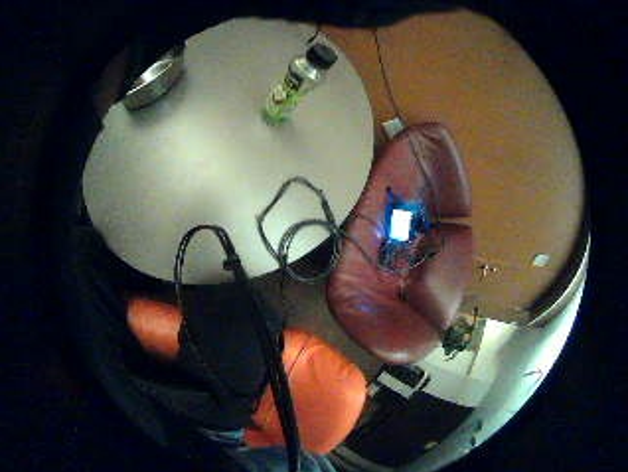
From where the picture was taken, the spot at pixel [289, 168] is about 317 millimetres away.
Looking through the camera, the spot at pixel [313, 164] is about 345 millimetres away.
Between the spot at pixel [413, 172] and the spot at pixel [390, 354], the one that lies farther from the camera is the spot at pixel [413, 172].
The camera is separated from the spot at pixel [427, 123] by 453 millimetres.
